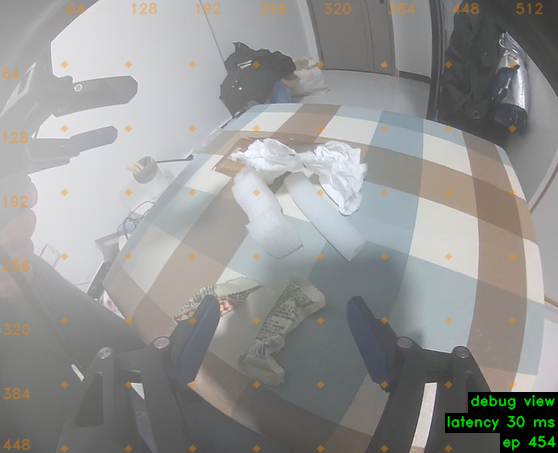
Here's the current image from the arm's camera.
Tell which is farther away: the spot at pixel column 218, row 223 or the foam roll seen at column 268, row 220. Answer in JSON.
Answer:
{"answer": "spot at pixel column 218, row 223"}
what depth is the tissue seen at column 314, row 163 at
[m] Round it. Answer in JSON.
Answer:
{"answer_m": 0.16}
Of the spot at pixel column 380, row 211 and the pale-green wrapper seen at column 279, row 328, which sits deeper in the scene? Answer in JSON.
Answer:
{"answer": "spot at pixel column 380, row 211"}
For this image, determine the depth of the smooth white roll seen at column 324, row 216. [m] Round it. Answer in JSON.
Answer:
{"answer_m": 0.16}
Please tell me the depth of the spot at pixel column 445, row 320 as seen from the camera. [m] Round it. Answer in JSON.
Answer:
{"answer_m": 0.11}
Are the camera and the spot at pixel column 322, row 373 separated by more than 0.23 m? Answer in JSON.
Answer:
{"answer": false}
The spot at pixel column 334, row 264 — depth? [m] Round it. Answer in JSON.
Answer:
{"answer_m": 0.15}
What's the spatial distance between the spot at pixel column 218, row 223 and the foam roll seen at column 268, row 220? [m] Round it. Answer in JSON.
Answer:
{"answer_m": 0.07}
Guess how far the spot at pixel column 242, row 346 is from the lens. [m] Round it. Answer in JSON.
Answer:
{"answer_m": 0.13}
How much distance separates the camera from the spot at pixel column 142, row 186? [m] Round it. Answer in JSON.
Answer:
{"answer_m": 0.69}
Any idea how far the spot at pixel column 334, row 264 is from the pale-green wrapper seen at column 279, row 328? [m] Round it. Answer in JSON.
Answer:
{"answer_m": 0.06}
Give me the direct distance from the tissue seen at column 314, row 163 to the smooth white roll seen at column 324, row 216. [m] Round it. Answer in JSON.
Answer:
{"answer_m": 0.04}
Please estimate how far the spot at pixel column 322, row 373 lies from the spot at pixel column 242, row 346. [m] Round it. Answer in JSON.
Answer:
{"answer_m": 0.05}
